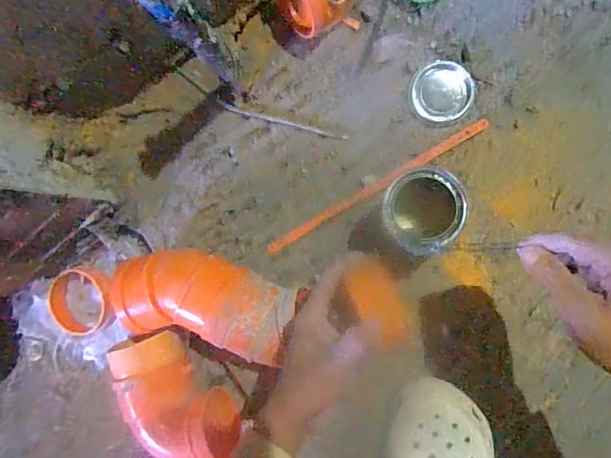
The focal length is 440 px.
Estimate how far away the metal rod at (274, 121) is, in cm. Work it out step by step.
Edges: (218, 102), (346, 138)
True size ~ 17.1 cm
Apparent size = sqrt((346 - 218)**2 + (138 - 102)**2) = 133 px
Depth = focal length * true size / apparent size = 440 * 17.1 / 133 = 56.6 cm
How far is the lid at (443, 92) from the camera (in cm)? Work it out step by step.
Edges: (410, 91), (476, 91)
True size ~ 8.1 cm
Apparent size = 476 - 410 = 66 px
Depth = focal length * true size / apparent size = 440 * 8.1 / 66 = 54.0 cm
